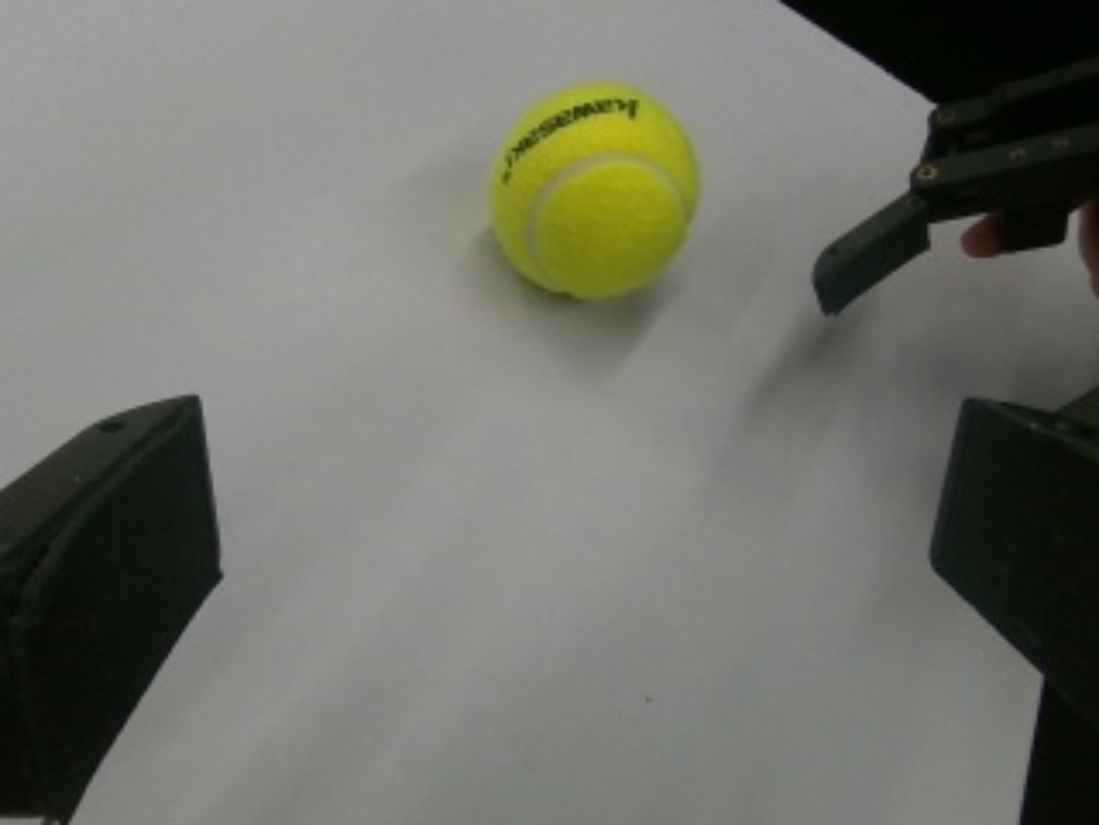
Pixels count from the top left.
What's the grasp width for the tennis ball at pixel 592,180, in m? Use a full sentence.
A grasp on the tennis ball at pixel 592,180 requires a jaw opening of about 0.062 m.
